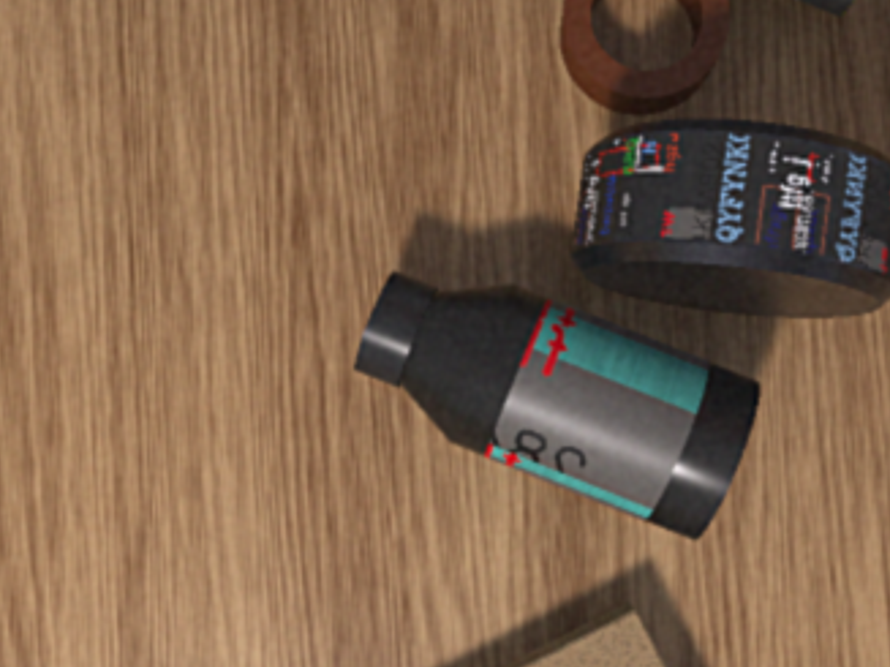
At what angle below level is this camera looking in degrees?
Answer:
Approx. 83 deg
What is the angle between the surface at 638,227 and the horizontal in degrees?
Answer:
Approx. 43 deg
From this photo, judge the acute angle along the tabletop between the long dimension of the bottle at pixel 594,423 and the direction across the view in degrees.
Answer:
Approx. 22 deg
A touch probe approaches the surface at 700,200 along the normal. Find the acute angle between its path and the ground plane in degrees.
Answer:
Approx. 68 deg
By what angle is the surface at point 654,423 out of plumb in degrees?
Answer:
Approx. 89 deg
